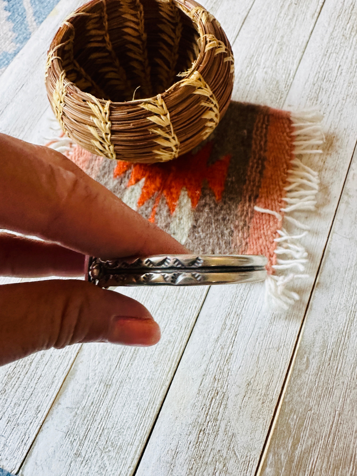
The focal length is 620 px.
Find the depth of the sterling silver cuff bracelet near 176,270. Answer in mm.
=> 220 millimeters
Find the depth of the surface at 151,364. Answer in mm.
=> 296 millimeters
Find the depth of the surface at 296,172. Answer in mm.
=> 320 millimeters
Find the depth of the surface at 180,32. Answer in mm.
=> 320 millimeters
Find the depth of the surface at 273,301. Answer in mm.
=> 297 millimeters
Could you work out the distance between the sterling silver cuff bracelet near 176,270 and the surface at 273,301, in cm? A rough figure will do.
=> 9 centimeters
